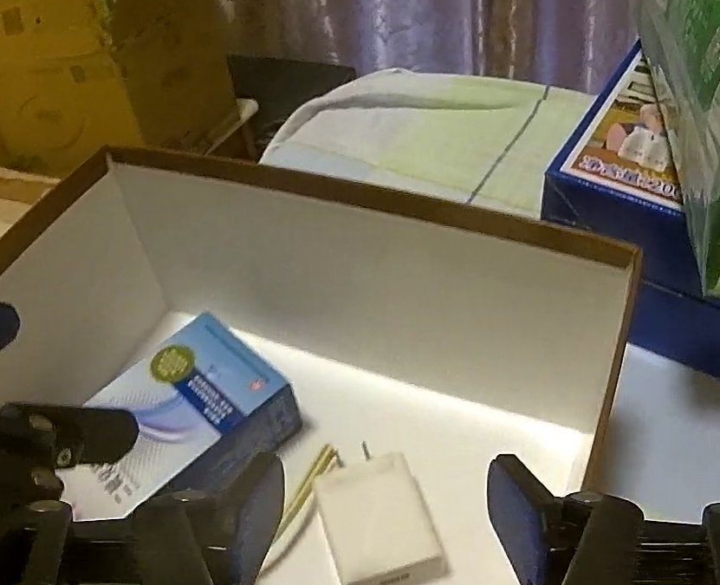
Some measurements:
Estimate, in the real 3D scene, the distance from point 158,71 to the blue-and-white medicine box at 192,397. (in m) Answer: 0.821m.
How far is the white charger plug at 378,523 from where the picture was taken in m? Answer: 0.244m.
Who's closer to the camera, point 158,71 or the blue-and-white medicine box at 192,397? Answer: The blue-and-white medicine box at 192,397.
How far does the white charger plug at 378,523 sit from point 432,380 in m? Answer: 0.085m.
